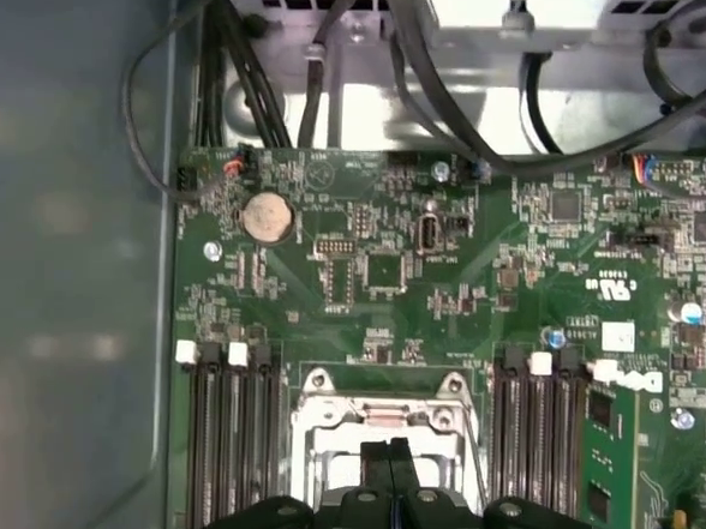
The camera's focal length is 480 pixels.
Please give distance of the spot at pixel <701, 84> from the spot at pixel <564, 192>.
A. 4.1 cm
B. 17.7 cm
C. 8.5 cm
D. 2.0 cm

C

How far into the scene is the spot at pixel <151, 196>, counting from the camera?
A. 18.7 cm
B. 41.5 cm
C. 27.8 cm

A

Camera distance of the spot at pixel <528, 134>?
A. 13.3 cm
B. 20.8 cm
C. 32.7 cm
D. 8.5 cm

B

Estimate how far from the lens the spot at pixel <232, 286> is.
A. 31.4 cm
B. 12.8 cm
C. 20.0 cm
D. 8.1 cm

C

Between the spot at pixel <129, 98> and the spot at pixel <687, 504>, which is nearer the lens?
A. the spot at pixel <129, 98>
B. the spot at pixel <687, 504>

A

